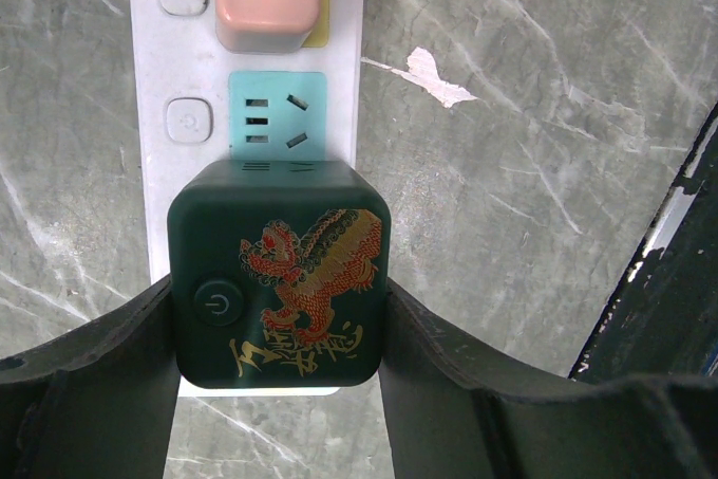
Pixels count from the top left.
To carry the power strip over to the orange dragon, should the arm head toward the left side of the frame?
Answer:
no
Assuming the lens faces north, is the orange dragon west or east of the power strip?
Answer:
east
